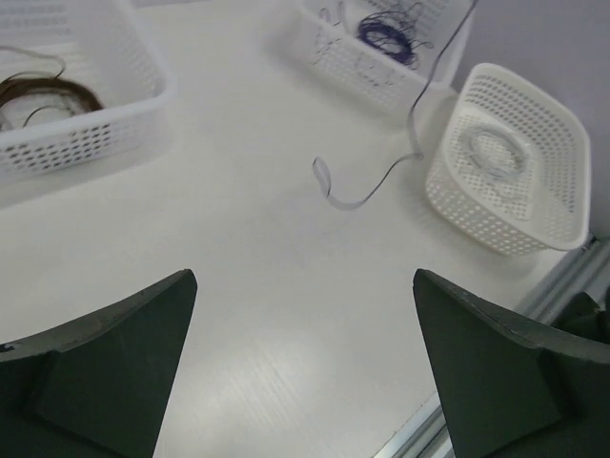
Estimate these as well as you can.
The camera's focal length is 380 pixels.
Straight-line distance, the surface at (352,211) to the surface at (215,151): 0.202 metres.
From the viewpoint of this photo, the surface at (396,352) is 0.440 metres away.
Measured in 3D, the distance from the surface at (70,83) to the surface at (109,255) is 0.236 metres.
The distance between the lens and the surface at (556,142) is 0.689 metres.
